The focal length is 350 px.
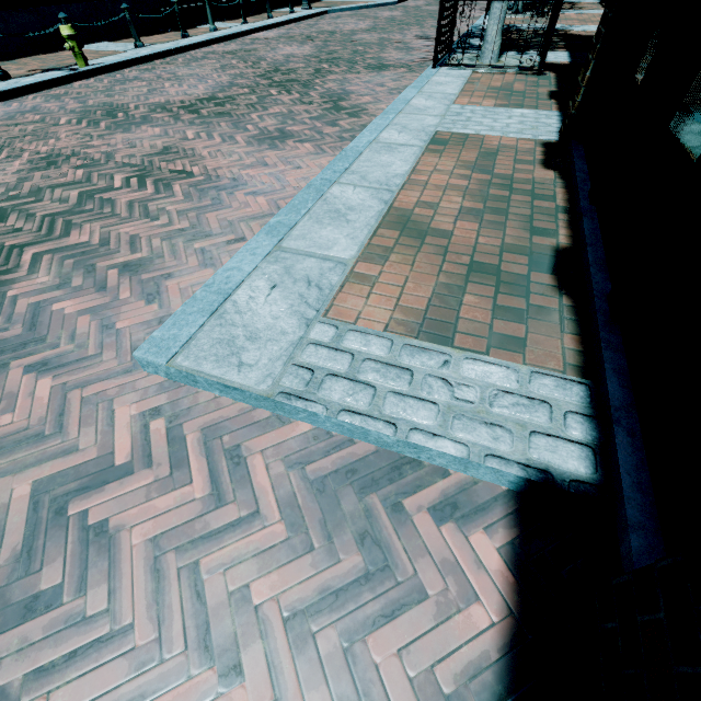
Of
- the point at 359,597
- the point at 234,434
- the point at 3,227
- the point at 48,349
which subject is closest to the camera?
the point at 359,597

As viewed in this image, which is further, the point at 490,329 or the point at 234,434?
the point at 490,329

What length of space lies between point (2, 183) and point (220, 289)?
386 centimetres

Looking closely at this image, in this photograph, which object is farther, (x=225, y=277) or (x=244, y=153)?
(x=244, y=153)

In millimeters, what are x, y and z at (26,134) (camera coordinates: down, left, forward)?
(-3240, 4848, 5250)

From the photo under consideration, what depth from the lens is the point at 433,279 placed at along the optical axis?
95.7 inches

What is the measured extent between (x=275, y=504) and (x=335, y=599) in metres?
0.45

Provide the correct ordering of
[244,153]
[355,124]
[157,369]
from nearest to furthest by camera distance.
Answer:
[157,369] → [244,153] → [355,124]

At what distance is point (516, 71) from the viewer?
6.84 metres

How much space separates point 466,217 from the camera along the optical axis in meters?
3.02

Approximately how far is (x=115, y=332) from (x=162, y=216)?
1.62 meters

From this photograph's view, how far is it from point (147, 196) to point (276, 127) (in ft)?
8.07

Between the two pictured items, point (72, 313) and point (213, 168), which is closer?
point (72, 313)

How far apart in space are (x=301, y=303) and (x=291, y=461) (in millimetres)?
1011

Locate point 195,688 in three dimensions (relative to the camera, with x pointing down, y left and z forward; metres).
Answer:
(1.13, 0.52, 1.17)

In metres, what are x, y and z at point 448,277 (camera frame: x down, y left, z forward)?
(-0.51, -0.69, 2.45)

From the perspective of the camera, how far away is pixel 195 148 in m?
4.66

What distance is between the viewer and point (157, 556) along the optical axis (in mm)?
1438

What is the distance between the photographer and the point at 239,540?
147 centimetres

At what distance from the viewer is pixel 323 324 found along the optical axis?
2127 millimetres

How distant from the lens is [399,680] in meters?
1.17

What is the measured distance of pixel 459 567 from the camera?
1386 millimetres

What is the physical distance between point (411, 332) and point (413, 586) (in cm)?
127
